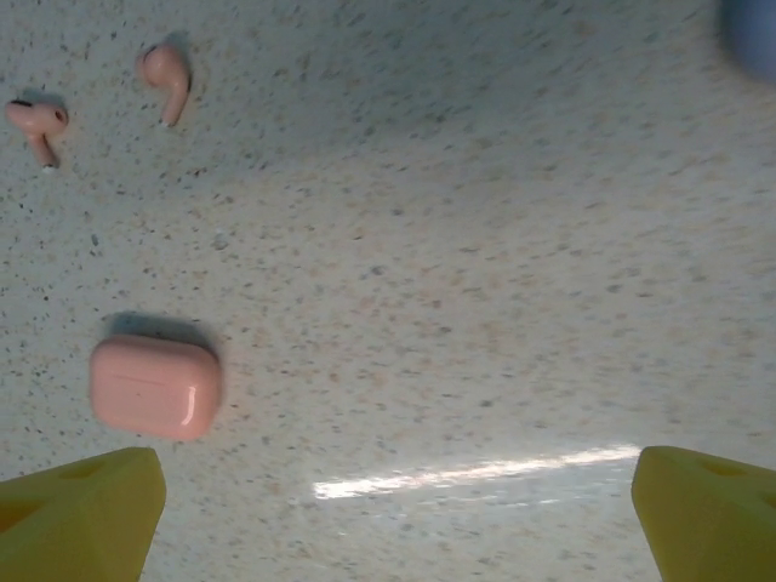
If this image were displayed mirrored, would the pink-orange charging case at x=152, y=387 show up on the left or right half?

right

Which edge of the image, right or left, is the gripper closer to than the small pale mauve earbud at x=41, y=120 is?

right

